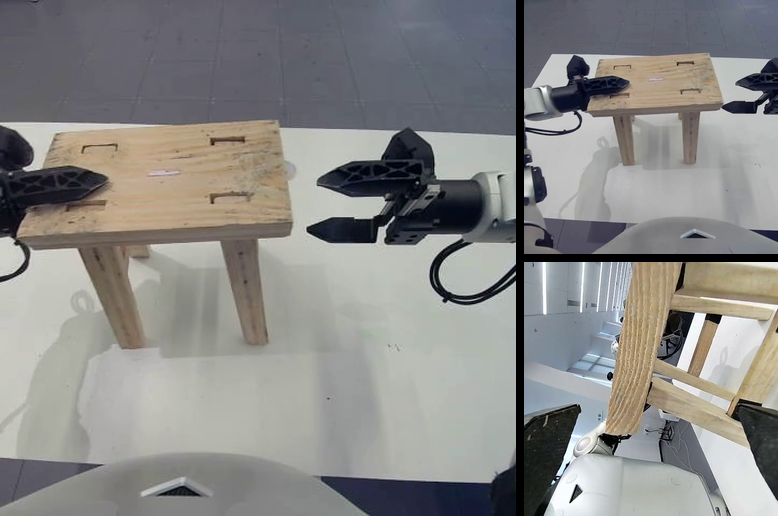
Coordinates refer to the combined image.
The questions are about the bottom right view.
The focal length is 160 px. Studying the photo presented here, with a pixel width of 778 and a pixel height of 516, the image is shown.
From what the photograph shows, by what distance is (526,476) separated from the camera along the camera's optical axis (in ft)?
0.199

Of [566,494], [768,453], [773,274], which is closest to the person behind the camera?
[768,453]

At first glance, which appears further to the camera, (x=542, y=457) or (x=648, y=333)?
(x=648, y=333)

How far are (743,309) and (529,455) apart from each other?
12.34 inches

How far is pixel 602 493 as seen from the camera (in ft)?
0.830

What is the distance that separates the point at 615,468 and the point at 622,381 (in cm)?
24.8

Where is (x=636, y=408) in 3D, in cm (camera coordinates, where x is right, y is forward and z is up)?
(-1.1, 12.5, -1.5)

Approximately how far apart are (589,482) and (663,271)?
1.000 ft

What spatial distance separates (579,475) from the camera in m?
0.283

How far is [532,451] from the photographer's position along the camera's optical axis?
64mm

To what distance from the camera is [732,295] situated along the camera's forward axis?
0.111m

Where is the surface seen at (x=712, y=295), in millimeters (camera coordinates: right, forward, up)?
(43, 115, 65)

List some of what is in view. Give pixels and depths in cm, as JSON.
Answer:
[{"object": "crossbars", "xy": [693, 405], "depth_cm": 13.7}, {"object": "legs", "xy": [634, 352], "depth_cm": 11.5}]

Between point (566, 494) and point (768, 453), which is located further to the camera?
point (566, 494)

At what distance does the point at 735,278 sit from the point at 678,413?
10.5 centimetres

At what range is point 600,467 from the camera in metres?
0.303

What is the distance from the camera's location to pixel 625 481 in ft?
0.930

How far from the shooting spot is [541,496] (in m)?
0.066
